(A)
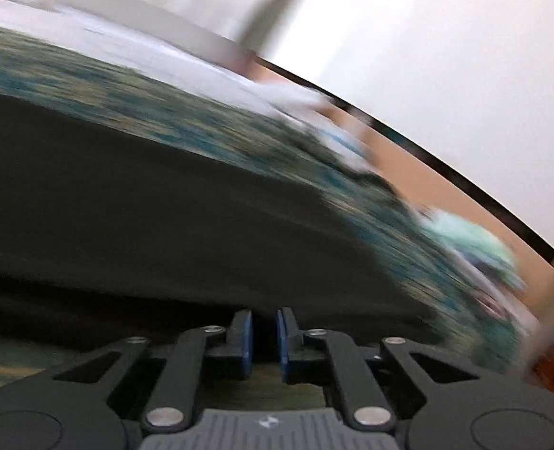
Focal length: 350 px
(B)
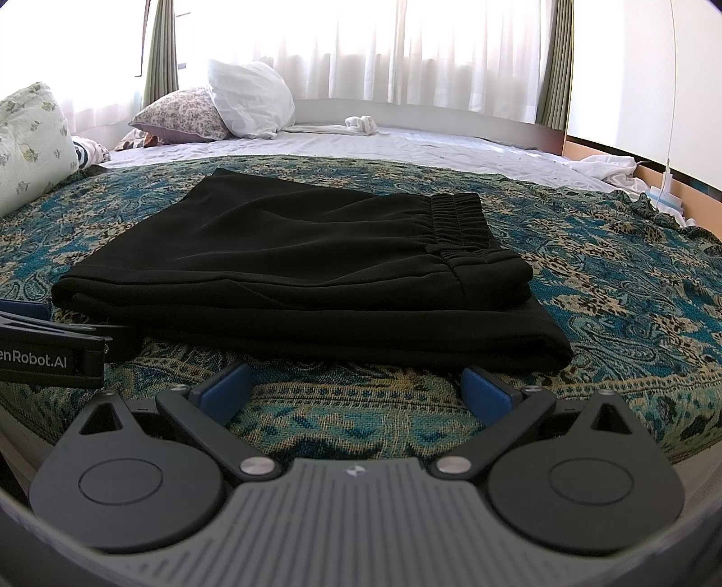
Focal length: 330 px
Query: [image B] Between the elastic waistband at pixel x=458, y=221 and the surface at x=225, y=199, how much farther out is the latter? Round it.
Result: 0.05 meters
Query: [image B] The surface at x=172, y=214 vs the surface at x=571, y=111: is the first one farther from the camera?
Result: no
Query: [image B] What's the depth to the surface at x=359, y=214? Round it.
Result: 0.28 meters
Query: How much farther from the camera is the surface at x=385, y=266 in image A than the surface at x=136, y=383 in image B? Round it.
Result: 0.20 meters
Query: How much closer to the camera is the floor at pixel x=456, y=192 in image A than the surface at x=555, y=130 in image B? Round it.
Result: 0.63 meters
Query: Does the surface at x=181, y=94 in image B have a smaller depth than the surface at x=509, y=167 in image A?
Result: no
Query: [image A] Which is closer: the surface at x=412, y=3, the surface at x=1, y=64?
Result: the surface at x=1, y=64
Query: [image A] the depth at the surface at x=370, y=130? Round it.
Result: 1.05 meters
